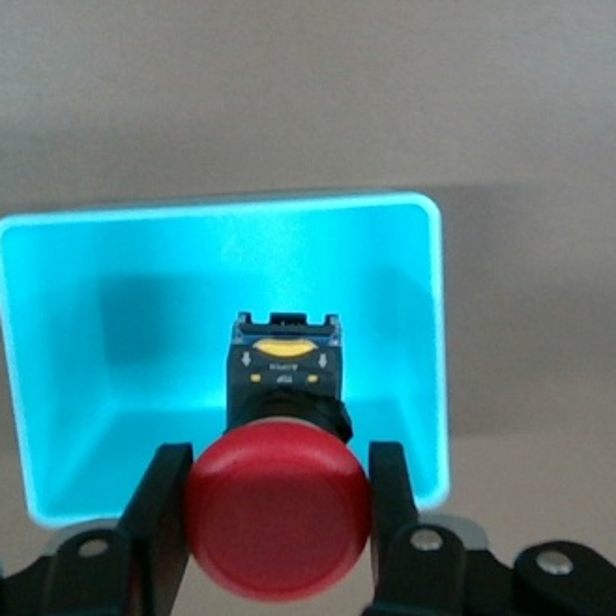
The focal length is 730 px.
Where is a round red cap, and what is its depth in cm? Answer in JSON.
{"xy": [276, 491], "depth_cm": 13.9}
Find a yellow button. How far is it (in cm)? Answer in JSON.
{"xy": [272, 347], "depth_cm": 17.5}
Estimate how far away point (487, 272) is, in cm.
30.2
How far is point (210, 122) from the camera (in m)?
0.290
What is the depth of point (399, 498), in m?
0.133
